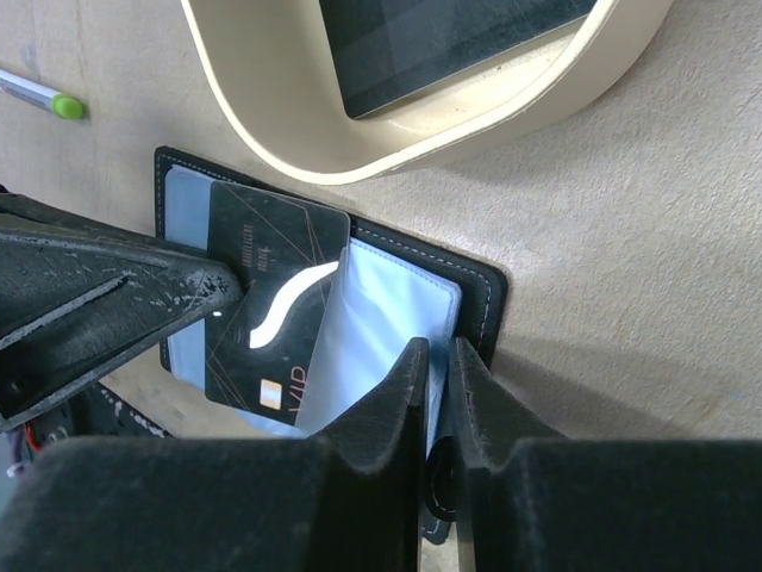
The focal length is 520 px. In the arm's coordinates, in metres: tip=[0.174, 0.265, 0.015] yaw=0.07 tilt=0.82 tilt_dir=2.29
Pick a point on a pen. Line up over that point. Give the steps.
Pen: at (25, 89)
Going straight down, the gripper lands at: (453, 338)
Error right in the image ≈ -0.226 m
Error up in the image ≈ 0.082 m
Image right, in the arm's axes = (cos(yaw), sin(yaw)) = (cos(0.07), sin(0.07)) = (0.998, 0.070)
Image up, in the arm's axes = (-sin(yaw), cos(yaw)) = (-0.070, 0.998)
Move = error right × image right + error up × image up = -0.226 × (0.998, 0.070) + 0.082 × (-0.070, 0.998) = (-0.231, 0.066) m
Goal = tip + move = (0.174, 0.265) + (-0.231, 0.066) = (-0.057, 0.331) m
Length of the move = √((-0.231)² + 0.066²) = 0.240 m
Already lined up (within 0.02 m)? 0.240 ≥ 0.02, so no
